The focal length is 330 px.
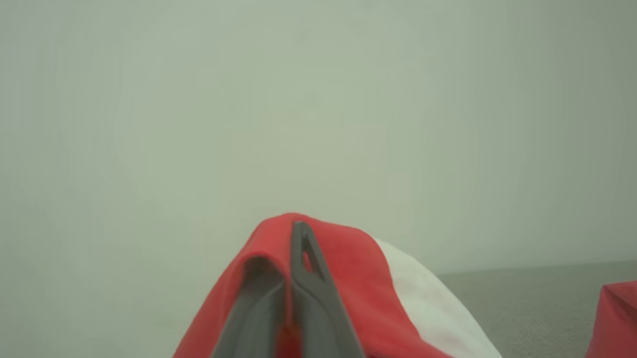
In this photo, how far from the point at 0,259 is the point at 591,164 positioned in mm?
1098

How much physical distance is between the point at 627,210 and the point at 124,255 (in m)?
0.91

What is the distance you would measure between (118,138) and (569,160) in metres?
0.74

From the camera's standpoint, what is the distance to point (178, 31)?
0.50 meters

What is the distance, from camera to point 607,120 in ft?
1.73

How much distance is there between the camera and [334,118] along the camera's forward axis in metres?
0.53

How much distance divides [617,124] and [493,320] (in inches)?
15.22

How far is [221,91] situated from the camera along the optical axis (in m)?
0.52

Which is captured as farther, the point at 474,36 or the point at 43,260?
the point at 43,260

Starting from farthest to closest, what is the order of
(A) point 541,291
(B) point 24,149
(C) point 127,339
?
(C) point 127,339 → (B) point 24,149 → (A) point 541,291

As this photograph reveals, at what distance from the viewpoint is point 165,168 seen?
1.810 ft

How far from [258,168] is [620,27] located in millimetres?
576

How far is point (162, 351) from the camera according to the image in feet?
2.10

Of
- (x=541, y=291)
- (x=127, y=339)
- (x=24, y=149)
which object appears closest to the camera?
(x=541, y=291)

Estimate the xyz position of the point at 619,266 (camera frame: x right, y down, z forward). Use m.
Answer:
(0.510, 0.147, 0.537)

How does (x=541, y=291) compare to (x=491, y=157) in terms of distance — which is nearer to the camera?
(x=541, y=291)

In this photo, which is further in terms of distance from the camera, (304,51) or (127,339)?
(127,339)

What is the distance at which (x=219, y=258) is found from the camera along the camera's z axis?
58.9cm

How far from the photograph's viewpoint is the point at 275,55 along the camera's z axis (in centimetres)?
51.0

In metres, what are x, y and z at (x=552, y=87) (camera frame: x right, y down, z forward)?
(0.352, -0.136, 0.517)

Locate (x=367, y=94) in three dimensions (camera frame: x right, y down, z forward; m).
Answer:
(0.075, -0.128, 0.524)

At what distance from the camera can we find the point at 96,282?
1.970 ft

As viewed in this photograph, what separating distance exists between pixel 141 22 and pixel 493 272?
684 millimetres
